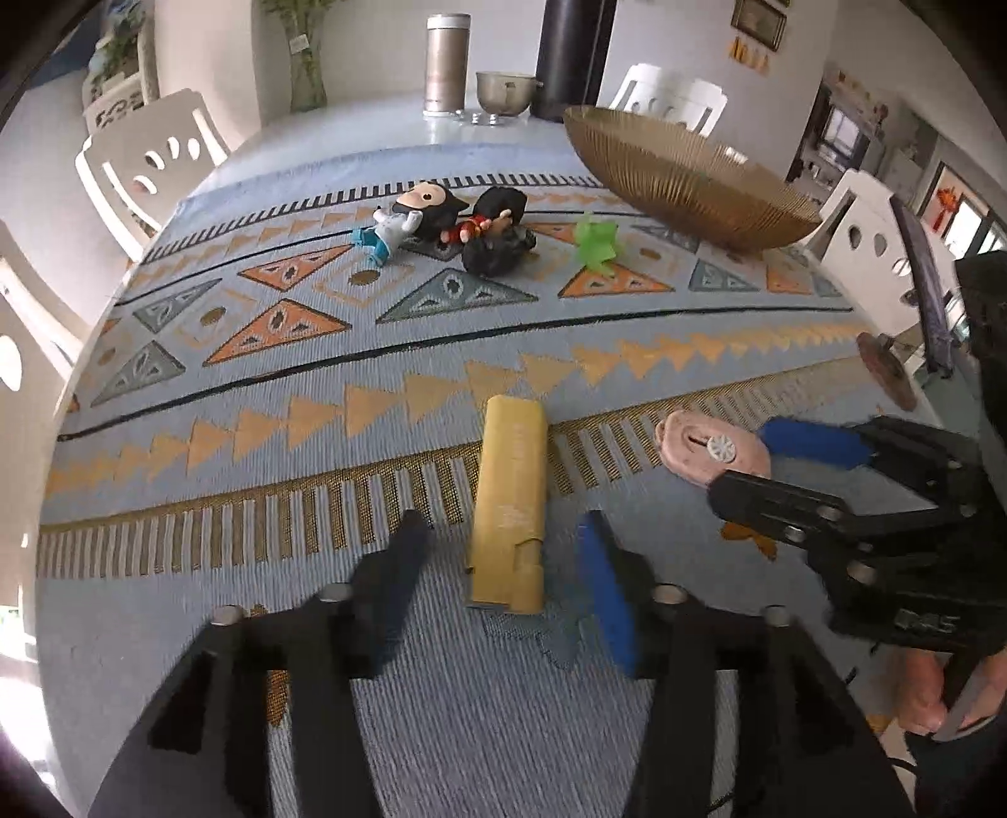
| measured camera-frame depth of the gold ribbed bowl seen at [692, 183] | 19.7 centimeters |
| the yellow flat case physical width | 2.3 centimeters |
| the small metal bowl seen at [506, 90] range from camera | 45.1 centimeters |
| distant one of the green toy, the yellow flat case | the green toy |
